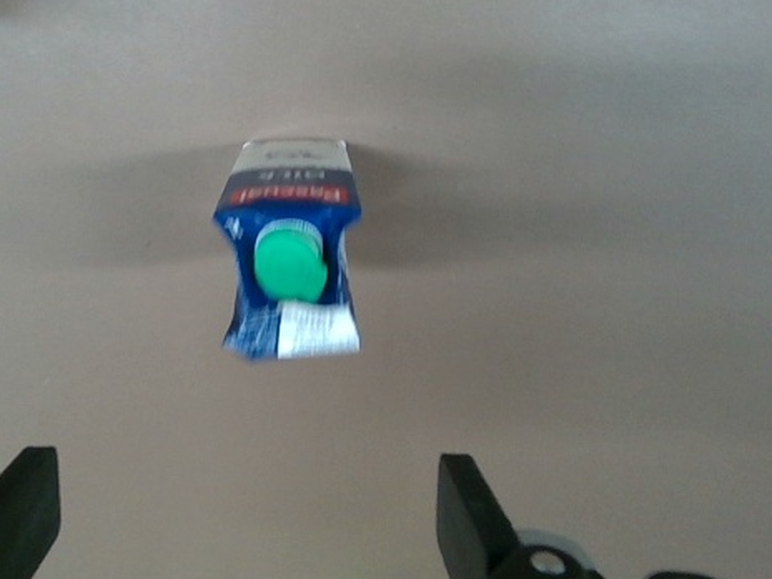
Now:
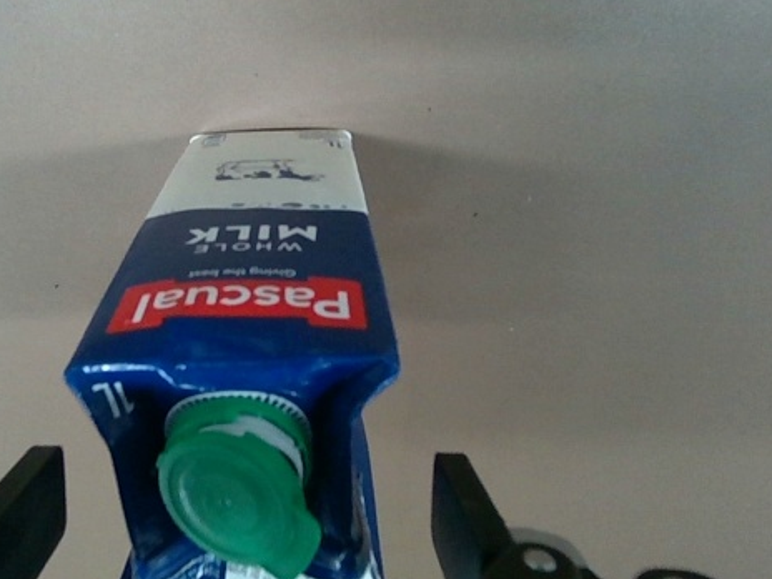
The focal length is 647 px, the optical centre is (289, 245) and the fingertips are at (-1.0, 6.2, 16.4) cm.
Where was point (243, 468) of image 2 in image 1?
[294, 249]
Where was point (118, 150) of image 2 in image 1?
[197, 152]
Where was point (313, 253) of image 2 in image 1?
[323, 180]
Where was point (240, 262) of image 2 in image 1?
[287, 184]
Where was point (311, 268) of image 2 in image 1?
[322, 183]
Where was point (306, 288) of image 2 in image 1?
[320, 189]
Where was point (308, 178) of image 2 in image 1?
[319, 157]
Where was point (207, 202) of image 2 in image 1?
[264, 165]
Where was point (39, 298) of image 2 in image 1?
[136, 252]
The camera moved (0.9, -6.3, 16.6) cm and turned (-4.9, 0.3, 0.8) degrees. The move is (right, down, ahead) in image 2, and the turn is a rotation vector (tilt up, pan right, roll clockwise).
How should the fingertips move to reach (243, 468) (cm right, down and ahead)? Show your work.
Match in image 1: (294, 249)
Lens distortion: small
Without the rotation = (294, 249) rotated by (4.9, -0.3, -0.8) degrees = (290, 194)
Disparity in y = 194 - 468 = -274 px
Pixels from centre = 194 - 245 = -51 px
Depth = (focal length × move down - pixels from centre × move ahead) / disparity = (647 × (-6.3) - (-51) × 16.6) / (-274) = (-4076.1 - (-846.6)) / (-274) = -3229.5 / (-274) = 11.8 cm
Right of the camera = (x - centre x) × depth / focal length = (243 - 289) × 11.8 / 647 = -0.8 cm
Down from the camera = (y - centre y) × depth / focal length = (468 - 245) × 11.8 / 647 = 4.1 cm
Offset = (right, down, depth) - fingertips = (-0.8, 4.1, 11.8) - (-1.0, 6.2, 16.4) = (0.2, -2.1, -4.6) cm
Would the fingertips close on that exact spot? no
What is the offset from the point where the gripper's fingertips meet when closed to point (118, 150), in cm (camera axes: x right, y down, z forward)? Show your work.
Match in image 1: (197, 152)
Lens distortion: small
Without the rotation = (197, 152) rotated by (4.9, -0.3, -0.8) degrees = (190, 96)
Disparity in x = 190 - 118 = 72 px
Pixels from centre = 190 - 289 = -99 px
Depth = (focal length × move right - pixels from centre × move ahead) / disparity = (647 × 0.9 - (-99) × 16.6) / 72 = (582.3 - (-1643.4)) / 72 = 2225.7 / 72 = 30.9 cm
Right of the camera = (x - centre x) × depth / focal length = (118 - 289) × 30.9 / 647 = -8.2 cm
Down from the camera = (y - centre y) × depth / focal length = (150 - 245) × 30.9 / 647 = -4.5 cm
Offset = (right, down, depth) - fingertips = (-8.2, -4.5, 30.9) - (-1.0, 6.2, 16.4) = (-7.2, -10.7, 14.5) cm
Would the fingertips close on that exact spot? no
